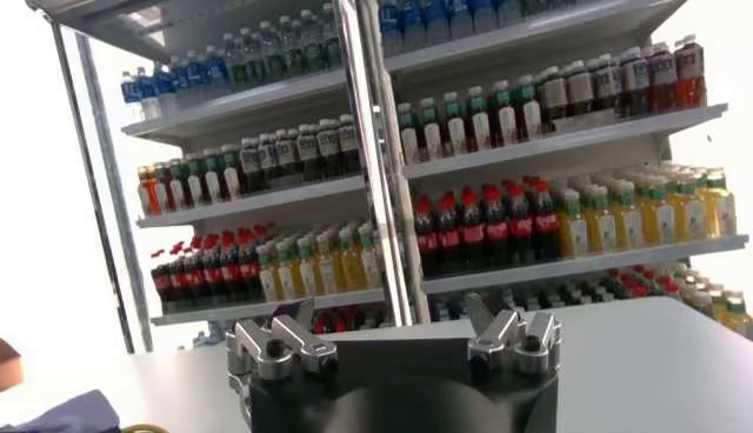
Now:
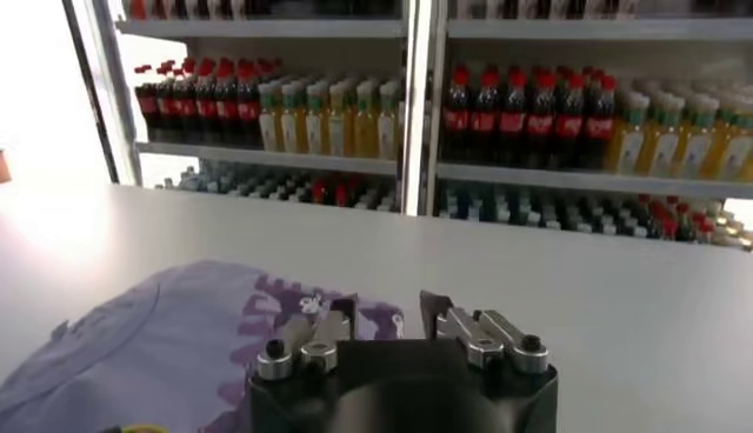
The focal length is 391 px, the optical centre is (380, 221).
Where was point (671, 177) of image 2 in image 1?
[622, 250]
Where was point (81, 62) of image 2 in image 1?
[107, 259]
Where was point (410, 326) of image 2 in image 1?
hidden
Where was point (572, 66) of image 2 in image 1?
[513, 178]
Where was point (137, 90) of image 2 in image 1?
[152, 272]
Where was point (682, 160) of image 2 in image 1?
[625, 234]
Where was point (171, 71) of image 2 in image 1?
[181, 250]
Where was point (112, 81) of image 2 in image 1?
[128, 269]
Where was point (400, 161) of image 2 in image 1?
[386, 287]
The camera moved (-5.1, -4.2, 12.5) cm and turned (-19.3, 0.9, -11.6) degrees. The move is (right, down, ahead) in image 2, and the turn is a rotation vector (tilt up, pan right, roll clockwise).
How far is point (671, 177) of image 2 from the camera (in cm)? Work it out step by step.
Same point in image 1: (622, 250)
Lens distortion: small
Without the rotation = (622, 250) rotated by (19.3, -0.9, 11.6) degrees = (619, 166)
Parallax in x = 619 - 671 = -52 px
Pixels from centre = 619 - 380 = 239 px
Depth = (focal length * move right - pixels from centre * move ahead) / parallax = (391 * (-5.1) - 239 * 12.5) / (-52) = (-1994.1 - 2987.5) / (-52) = -4981.6 / (-52) = 95.8 cm
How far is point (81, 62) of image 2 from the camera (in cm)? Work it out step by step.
Same point in image 1: (107, 259)
Lens distortion: small
Without the rotation = (107, 259) rotated by (19.3, -0.9, 11.6) degrees = (95, 65)
Parallax in x = 95 - 81 = 14 px
Pixels from centre = 95 - 380 = -285 px
Depth = (focal length * move right - pixels from centre * move ahead) / parallax = (391 * (-5.1) - (-285) * 12.5) / 14 = (-1994.1 - (-3562.5)) / 14 = 1568.4 / 14 = 112.0 cm
